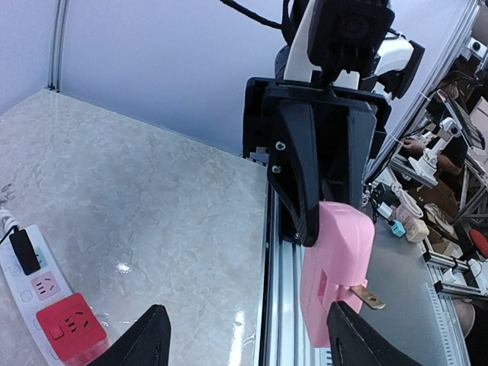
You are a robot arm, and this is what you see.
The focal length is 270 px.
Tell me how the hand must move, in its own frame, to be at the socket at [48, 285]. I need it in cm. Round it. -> Using the gripper's own axes, the move from the fingertips to the socket at [48, 285] is 25 centimeters to the left, 15 centimeters down and 12 centimeters forward.
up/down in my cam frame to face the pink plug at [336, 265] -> Up.
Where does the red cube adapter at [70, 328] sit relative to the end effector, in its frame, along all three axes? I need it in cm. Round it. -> Left 17 centimeters, then down 13 centimeters, then forward 6 centimeters.
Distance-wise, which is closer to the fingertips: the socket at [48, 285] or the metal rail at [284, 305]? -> The socket.
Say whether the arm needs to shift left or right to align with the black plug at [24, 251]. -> Left.
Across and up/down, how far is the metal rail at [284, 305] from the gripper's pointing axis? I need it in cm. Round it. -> To center the metal rail at [284, 305] on the tool axis, the gripper moves 7 centimeters to the right and 28 centimeters down.
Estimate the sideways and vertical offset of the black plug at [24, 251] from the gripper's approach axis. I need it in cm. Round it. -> Go 26 centimeters to the left and 9 centimeters down.
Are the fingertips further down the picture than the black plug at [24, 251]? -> Yes.
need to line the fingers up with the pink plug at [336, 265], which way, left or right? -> Right.
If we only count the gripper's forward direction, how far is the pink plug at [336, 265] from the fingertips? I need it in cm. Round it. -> Approx. 1 centimeter.
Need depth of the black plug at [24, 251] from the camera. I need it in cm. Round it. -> Approx. 24 centimeters.
